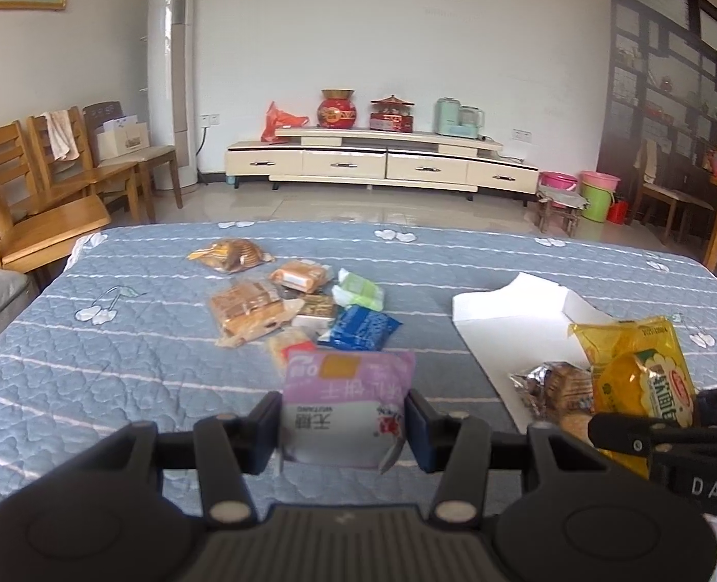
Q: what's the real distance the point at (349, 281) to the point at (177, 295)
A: Approx. 0.20 m.
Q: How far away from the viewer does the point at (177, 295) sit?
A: Approx. 0.40 m.
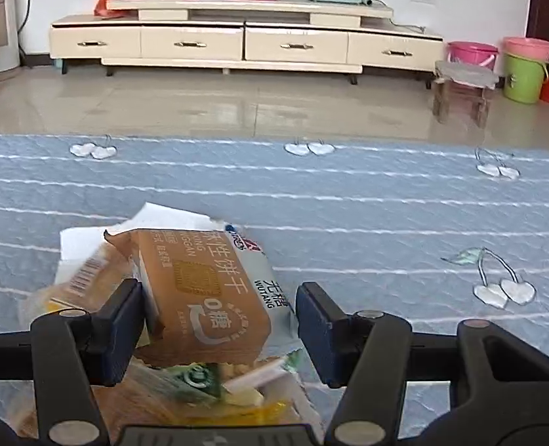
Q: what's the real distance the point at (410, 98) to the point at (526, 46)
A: Approx. 0.77 m.
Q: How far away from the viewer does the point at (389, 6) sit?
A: Approx. 2.44 m.
